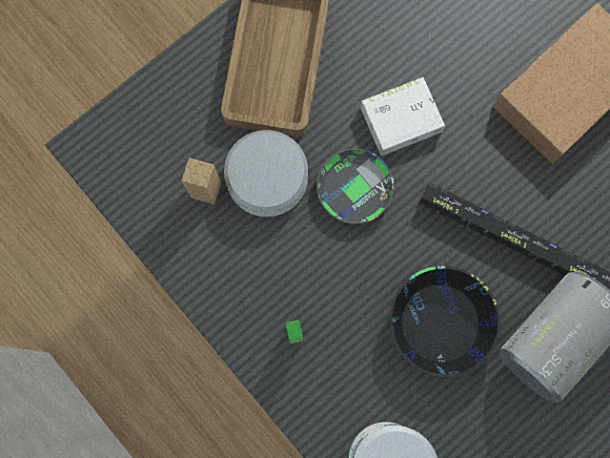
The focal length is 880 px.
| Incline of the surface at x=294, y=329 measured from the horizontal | 0 degrees |
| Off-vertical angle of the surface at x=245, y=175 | 90 degrees |
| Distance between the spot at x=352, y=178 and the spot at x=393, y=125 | 6.9 centimetres |
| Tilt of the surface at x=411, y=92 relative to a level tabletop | 0 degrees |
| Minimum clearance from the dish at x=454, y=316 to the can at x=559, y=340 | 0.6 centimetres |
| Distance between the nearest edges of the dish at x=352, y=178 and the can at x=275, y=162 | 1.0 centimetres |
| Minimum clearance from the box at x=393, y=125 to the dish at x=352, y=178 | 0.6 centimetres |
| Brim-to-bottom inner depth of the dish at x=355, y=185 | 1.2 centimetres |
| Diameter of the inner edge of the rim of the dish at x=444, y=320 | 10.4 centimetres |
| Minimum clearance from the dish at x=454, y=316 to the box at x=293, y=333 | 8.6 centimetres |
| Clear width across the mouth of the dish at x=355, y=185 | 7.6 centimetres |
